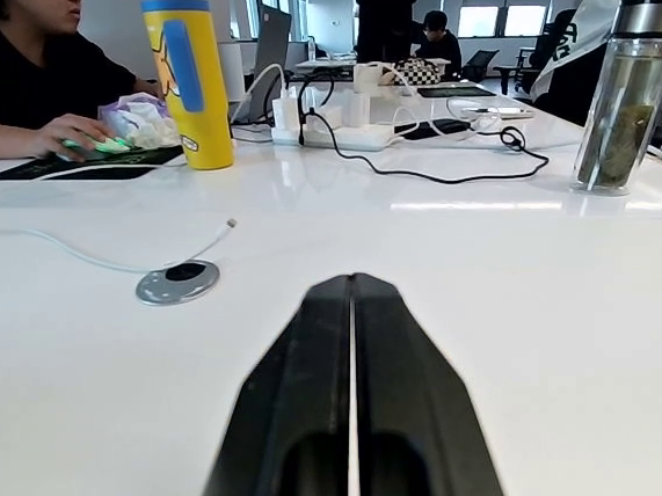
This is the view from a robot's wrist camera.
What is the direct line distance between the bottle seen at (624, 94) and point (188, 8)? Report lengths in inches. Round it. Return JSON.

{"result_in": 19}

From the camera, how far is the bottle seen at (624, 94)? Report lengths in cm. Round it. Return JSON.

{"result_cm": 35}

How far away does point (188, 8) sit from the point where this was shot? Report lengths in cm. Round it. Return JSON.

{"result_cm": 45}

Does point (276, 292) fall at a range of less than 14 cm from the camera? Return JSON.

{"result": false}

